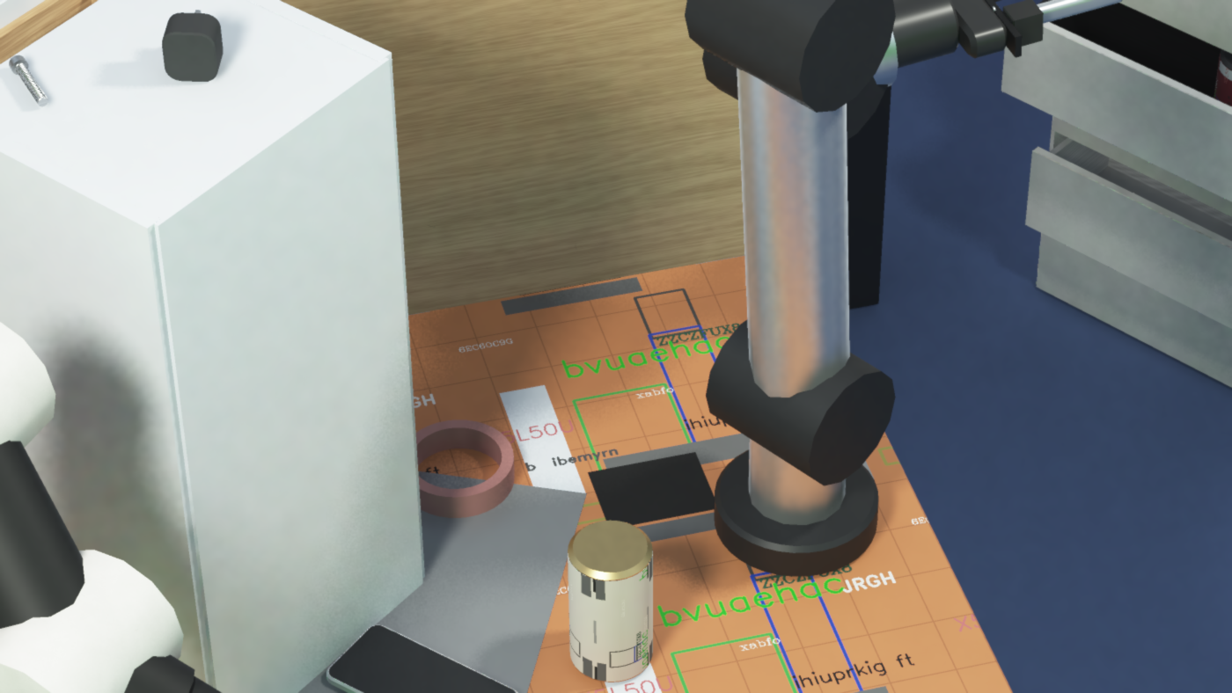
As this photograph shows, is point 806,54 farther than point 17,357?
Yes

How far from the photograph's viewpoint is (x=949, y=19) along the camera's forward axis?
2.645 meters

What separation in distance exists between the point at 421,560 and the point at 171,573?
0.301 m

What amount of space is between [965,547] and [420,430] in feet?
4.138

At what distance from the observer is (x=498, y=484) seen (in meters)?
2.756

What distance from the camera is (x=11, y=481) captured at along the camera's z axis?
2.099 m

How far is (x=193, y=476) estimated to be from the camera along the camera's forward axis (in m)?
2.368

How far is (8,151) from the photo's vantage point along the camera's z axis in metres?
2.277

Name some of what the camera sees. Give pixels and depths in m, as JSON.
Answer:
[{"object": "charger", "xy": [192, 47], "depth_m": 2.316}]

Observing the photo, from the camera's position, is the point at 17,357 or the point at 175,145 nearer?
the point at 17,357

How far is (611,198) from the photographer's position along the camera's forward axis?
3.112 metres

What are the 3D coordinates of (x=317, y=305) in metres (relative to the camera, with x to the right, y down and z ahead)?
(-0.218, -0.030, 2.409)

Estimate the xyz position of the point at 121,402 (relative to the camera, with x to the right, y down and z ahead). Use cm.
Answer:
(-35.2, 4.0, 235.5)

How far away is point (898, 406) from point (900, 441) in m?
0.065

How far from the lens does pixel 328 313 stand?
2.426m

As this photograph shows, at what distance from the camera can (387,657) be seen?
103.42 inches

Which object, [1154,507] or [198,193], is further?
[1154,507]

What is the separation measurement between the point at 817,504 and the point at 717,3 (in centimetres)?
50.2
